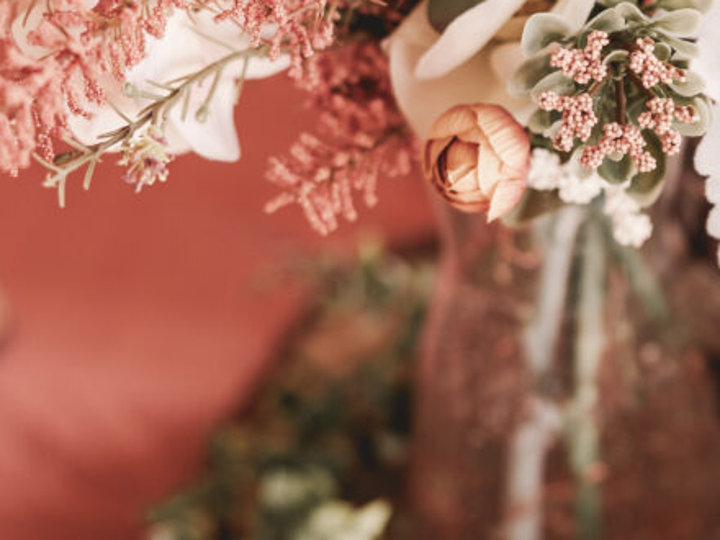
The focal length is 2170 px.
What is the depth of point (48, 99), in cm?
43.5
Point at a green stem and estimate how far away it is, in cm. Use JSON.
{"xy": [535, 441], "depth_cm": 65.7}
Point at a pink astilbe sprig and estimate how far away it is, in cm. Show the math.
Position in the image: (344, 136)
Endpoints: (319, 233), (369, 38)
Apparent span = sqrt((369 - 319)^2 + (233 - 38)^2) = 201 px
Real span: about 4.8 cm
Depth = focal length * real span / apparent span = 2170 * 4.8 / 201 = 51.8 cm
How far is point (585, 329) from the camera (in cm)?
63.0
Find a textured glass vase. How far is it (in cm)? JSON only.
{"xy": [563, 459], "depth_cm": 66.0}
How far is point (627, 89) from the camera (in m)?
0.47
